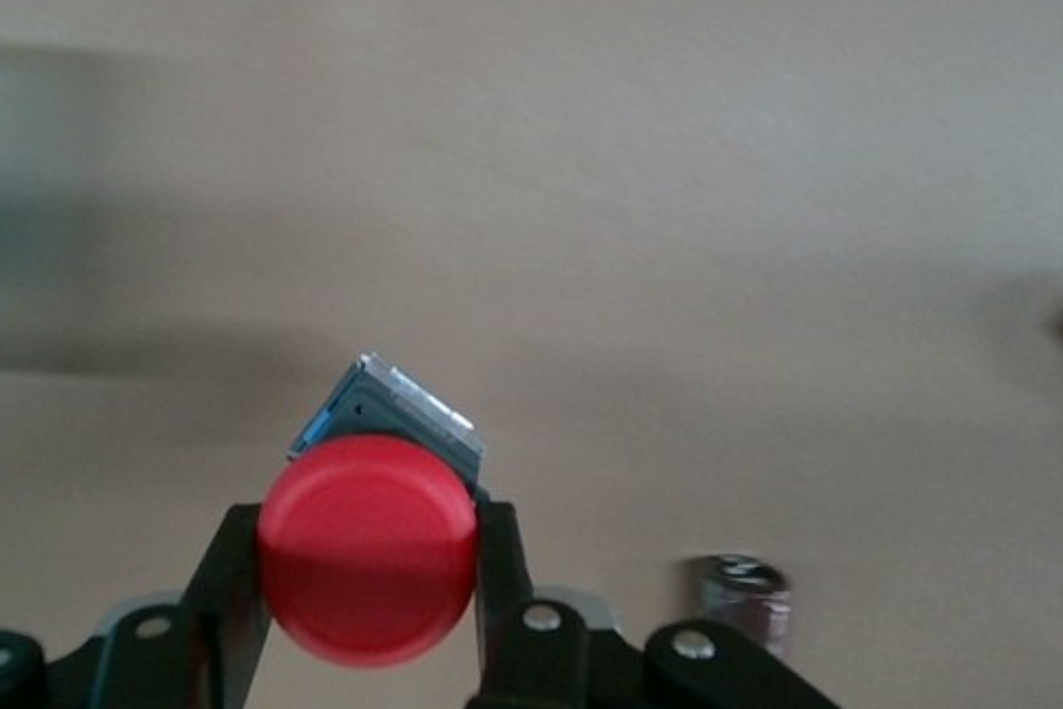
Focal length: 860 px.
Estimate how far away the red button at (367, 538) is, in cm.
14.2
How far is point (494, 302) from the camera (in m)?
0.305
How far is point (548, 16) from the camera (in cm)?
29.9
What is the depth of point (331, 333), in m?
0.301
